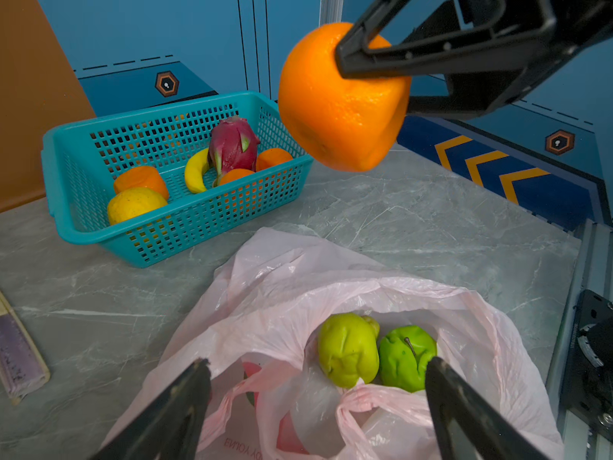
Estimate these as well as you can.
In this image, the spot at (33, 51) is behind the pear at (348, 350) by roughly 13.1 centimeters.
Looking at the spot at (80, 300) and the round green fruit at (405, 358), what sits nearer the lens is the round green fruit at (405, 358).
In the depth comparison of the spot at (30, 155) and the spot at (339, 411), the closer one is the spot at (339, 411).
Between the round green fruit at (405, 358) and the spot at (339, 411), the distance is 10.0 centimeters.
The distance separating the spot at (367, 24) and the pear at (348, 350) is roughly 24.6 centimeters.
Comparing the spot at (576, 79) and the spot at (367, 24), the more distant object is the spot at (576, 79).
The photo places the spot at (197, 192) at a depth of 46.6 centimeters.
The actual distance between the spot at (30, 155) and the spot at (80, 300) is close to 28.1 centimeters.
